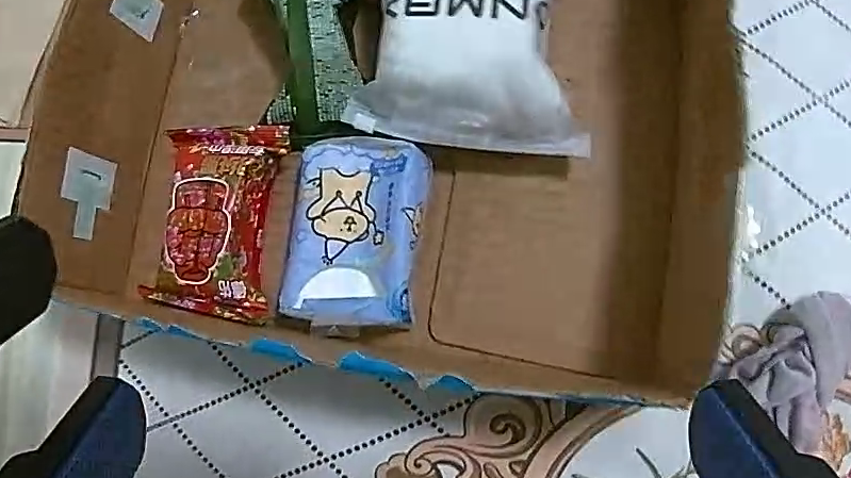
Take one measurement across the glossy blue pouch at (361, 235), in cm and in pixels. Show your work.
Actual size ~ 6.7 cm
Endpoints: (291, 226), (418, 243)
Size in the image = sqrt((418 - 291)**2 + (243 - 226)**2) = 128 px
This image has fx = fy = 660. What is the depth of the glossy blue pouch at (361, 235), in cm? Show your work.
Distance = focal length * actual size / size in the image = 660 * 6.7 / 128 = 34.5 cm
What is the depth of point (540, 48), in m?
0.304
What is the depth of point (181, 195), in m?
0.346
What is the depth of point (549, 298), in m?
0.326
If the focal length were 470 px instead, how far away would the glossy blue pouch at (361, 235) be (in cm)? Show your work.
Distance = focal length * actual size / size in the image = 470 * 6.7 / 128 = 24.6 cm
